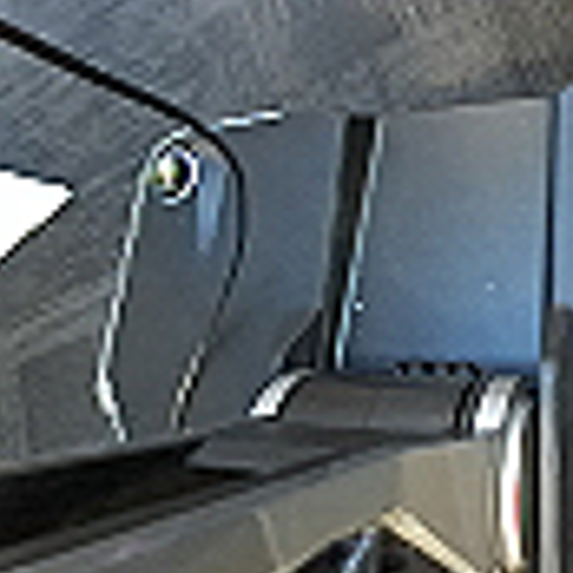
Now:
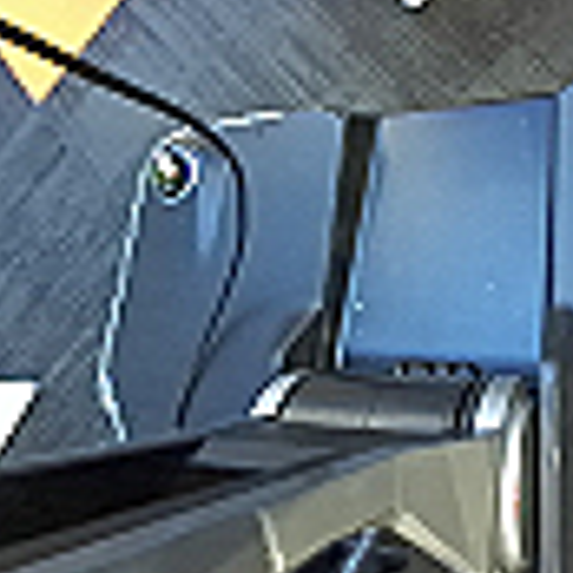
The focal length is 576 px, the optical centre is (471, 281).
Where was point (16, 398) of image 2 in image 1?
[50, 199]
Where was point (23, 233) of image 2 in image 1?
[100, 39]
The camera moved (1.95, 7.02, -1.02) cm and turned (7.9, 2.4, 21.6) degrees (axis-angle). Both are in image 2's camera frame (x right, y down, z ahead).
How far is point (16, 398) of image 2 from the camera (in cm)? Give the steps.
In image 1: (50, 199)
Lens distortion: small
Corrected for the turn = (50, 199) rotated by (-7.9, -2.4, -21.6) degrees = (23, 447)
Parallax in y = 447 - 398 = 49 px
Pixels from centre = 447 - 281 = 166 px
Depth = (focal length * move down - pixels from centre * move ahead) / parallax = (576 * 7.02 - 166 * (-1.02)) / 49 = (4043.52 - (-169.32)) / 49 = 4212.84 / 49 = 86.0 cm
